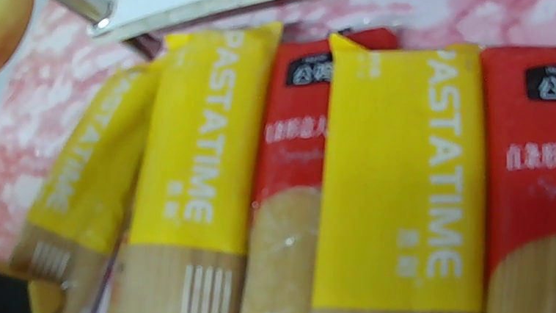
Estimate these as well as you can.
<question>Is the width of the yellow pack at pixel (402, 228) larger than 4.3 in? True or false?</question>
<answer>false</answer>
<question>Which direction must the yellow pack be moved, horizontally, to be centred in the photograph?</question>
<answer>left</answer>
